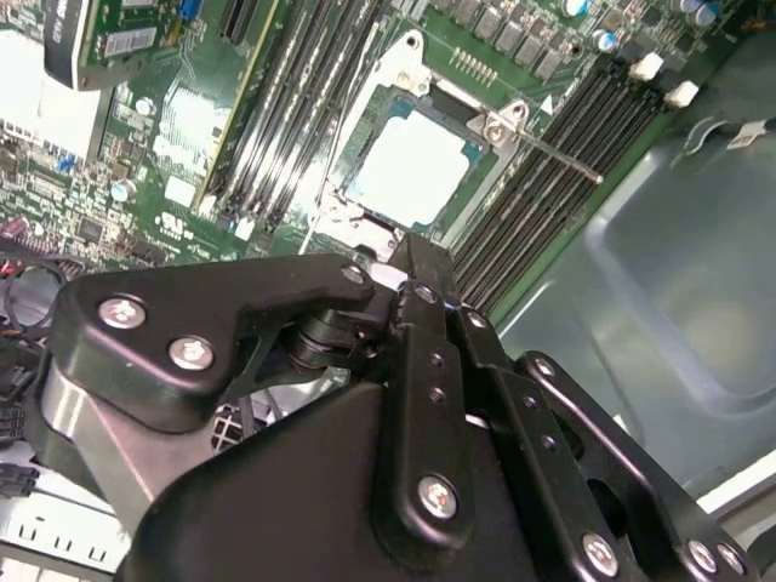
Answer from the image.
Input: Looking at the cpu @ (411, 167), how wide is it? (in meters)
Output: approximately 0.044 meters
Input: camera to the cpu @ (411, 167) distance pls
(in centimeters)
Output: approximately 22.5 centimeters
